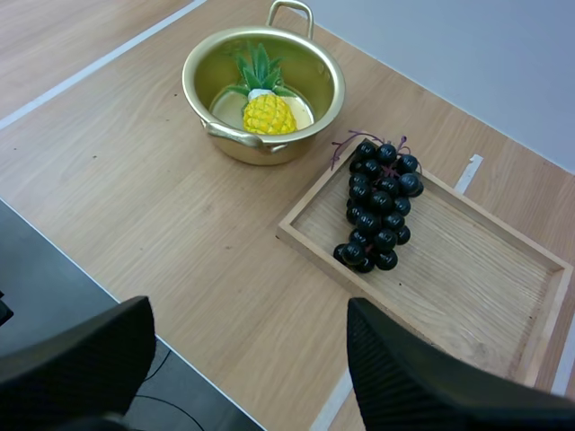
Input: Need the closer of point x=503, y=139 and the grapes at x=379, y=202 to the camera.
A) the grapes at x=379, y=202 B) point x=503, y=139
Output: A
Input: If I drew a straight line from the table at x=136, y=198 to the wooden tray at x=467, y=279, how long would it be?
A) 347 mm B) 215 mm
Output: A
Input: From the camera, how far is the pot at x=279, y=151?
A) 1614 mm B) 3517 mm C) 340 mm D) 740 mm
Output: C
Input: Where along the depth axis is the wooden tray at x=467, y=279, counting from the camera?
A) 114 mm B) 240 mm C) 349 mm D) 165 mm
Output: C
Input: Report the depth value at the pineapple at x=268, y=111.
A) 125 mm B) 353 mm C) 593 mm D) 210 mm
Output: B
